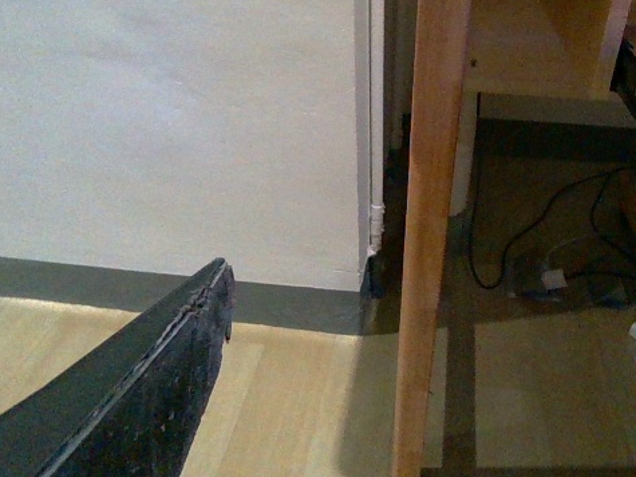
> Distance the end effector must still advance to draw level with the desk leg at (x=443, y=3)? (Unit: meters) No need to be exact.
approximately 0.31 m
